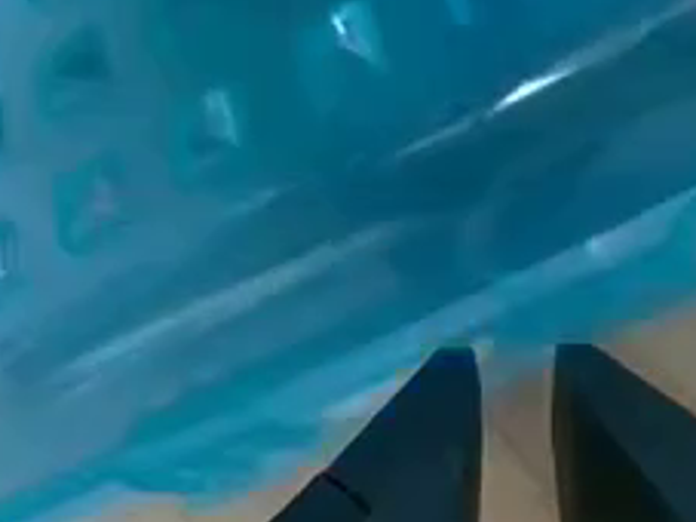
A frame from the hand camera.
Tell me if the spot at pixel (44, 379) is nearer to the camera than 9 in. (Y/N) Y
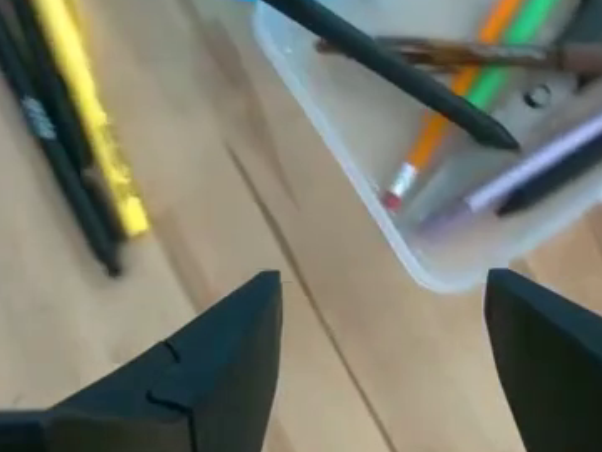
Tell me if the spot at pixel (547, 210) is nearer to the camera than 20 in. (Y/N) Y
